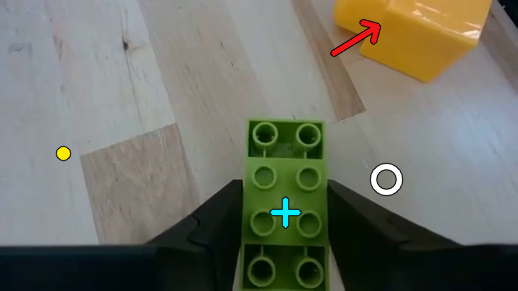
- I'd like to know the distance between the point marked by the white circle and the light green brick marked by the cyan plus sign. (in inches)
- Roughly 2.3 inches.
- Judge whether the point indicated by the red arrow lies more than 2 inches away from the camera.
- Yes.
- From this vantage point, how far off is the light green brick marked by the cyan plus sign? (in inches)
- Roughly 3.7 inches.
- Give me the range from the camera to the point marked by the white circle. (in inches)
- Roughly 4.8 inches.
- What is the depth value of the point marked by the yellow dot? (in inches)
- Roughly 4.7 inches.
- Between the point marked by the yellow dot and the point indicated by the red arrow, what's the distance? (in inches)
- Roughly 6.1 inches.
